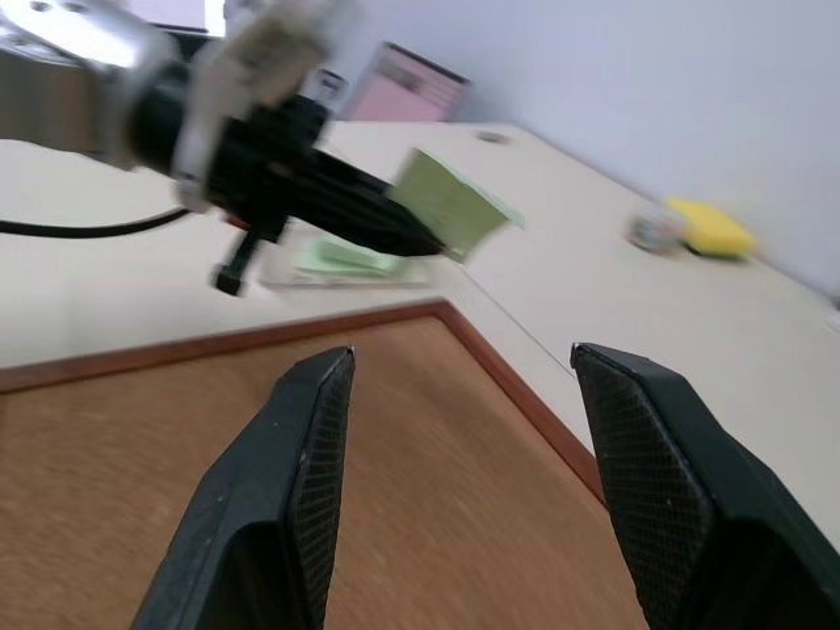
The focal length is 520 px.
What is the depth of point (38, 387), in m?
0.26
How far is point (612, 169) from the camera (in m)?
0.79
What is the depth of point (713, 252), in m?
0.58
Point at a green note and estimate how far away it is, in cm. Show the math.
Location: (456, 209)
Edge pixels: (398, 179), (486, 236)
Size in the image = √((486 − 398)² + (236 − 179)²) = 105 px
Real size ≈ 4.6 cm
Distance from the camera = focal length × real size ÷ size in the image = 520 × 4.6 ÷ 105 = 22.8 cm
